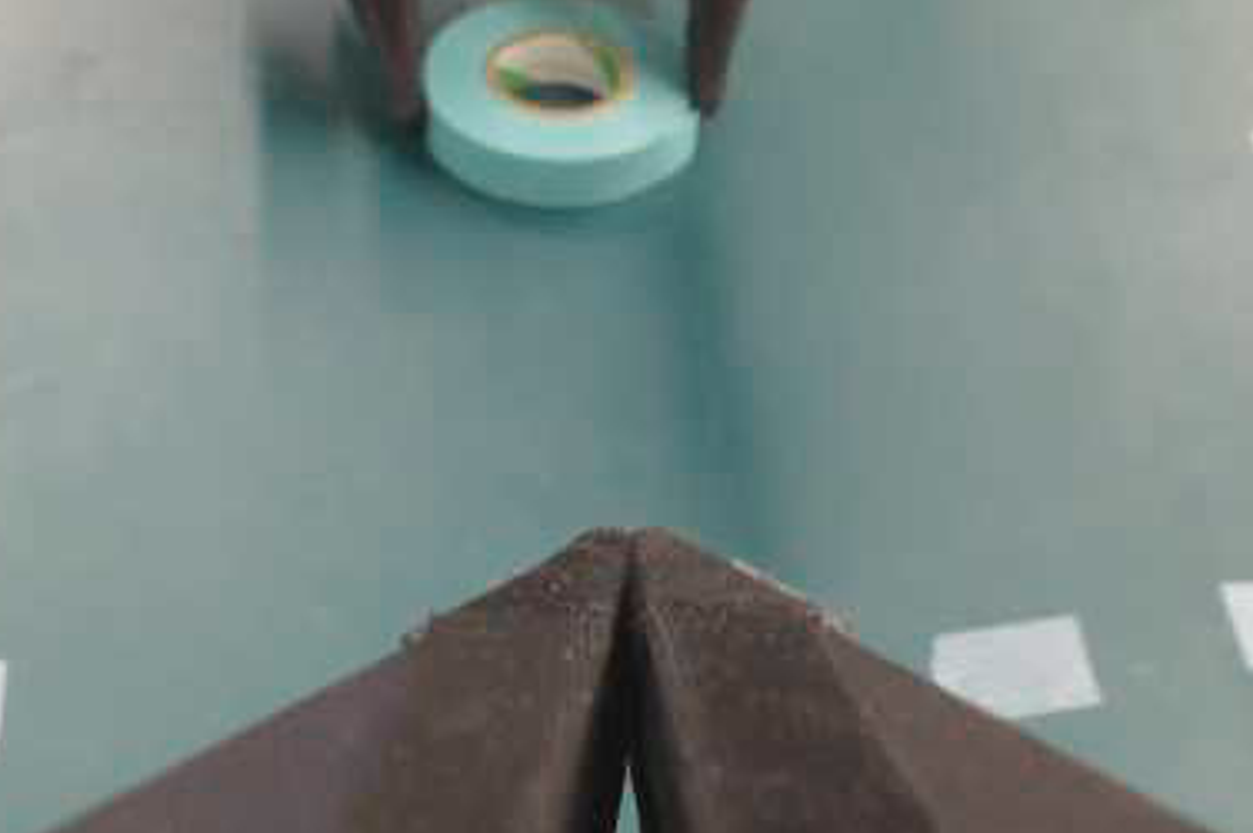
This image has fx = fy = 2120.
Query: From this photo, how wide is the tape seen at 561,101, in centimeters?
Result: 5.0 cm
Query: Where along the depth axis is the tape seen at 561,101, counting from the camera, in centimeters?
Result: 41.5 cm
